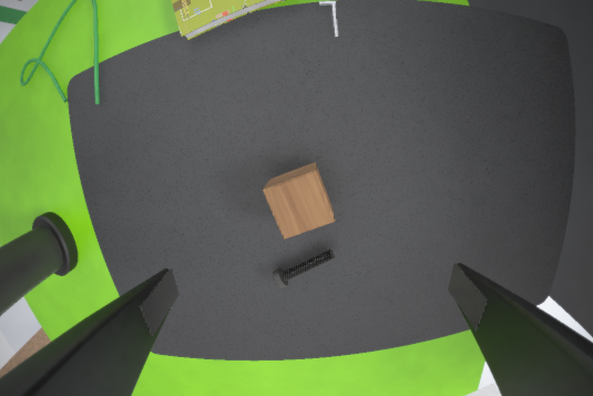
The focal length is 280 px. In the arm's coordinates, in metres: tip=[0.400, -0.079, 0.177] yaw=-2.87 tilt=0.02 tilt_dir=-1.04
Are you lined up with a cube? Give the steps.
Cube: at (298, 201)
Going straight down, the gripper lands at: (312, 200)
Offset right in the picture ≈ -0.010 m
Offset up in the picture ≈ 0.000 m
Picture right, in the arm's axes = (cos(yaw), sin(yaw)) = (cos(-2.87), sin(-2.87)) = (-0.963, -0.268)
Picture up, in the arm's axes = (-sin(yaw), cos(yaw)) = (0.268, -0.963)
Move = offset right × picture right + offset up × picture up = -0.010 × (-0.963, -0.268) + 0.000 × (0.268, -0.963) = (0.010, 0.003) m
Goal = tip + move = (0.400, -0.079) + (0.010, 0.003) = (0.410, -0.076) m
Distance to move = √(0.010² + 0.003²) = 0.010 m
Lined up (within 0.02 m)? 0.010 < 0.02, so yes
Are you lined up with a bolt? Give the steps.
Bolt: at (300, 267)
Going straight down, the gripper lands at: (312, 200)
Offset right in the picture ≈ -0.012 m
Offset up in the picture ≈ -0.074 m
Picture right, in the arm's axes = (cos(yaw), sin(yaw)) = (cos(-2.87), sin(-2.87)) = (-0.963, -0.268)
Picture up, in the arm's axes = (-sin(yaw), cos(yaw)) = (0.268, -0.963)
Move = offset right × picture right + offset up × picture up = -0.012 × (-0.963, -0.268) + (-0.074) × (0.268, -0.963) = (-0.008, 0.074) m
Goal = tip + move = (0.400, -0.079) + (-0.008, 0.074) = (0.392, -0.005) m
Distance to move = √((-0.008)² + 0.074²) = 0.074 m
Lined up (within 0.02 m)? 0.074 ≥ 0.02, so no
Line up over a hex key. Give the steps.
Hex key: at (333, 14)
Going straight down, the gripper lands at: (312, 200)
Offset right in the picture ≈ 0.021 m
Offset up in the picture ≈ 0.155 m
Picture right, in the arm's axes = (cos(yaw), sin(yaw)) = (cos(-2.87), sin(-2.87)) = (-0.963, -0.268)
Picture up, in the arm's axes = (-sin(yaw), cos(yaw)) = (0.268, -0.963)
Move = offset right × picture right + offset up × picture up = 0.021 × (-0.963, -0.268) + 0.155 × (0.268, -0.963) = (0.021, -0.155) m
Goal = tip + move = (0.400, -0.079) + (0.021, -0.155) = (0.421, -0.234) m
Distance to move = √(0.021² + (-0.155)²) = 0.156 m
Lined up before the move (within 0.02 m)? 0.156 ≥ 0.02, so no
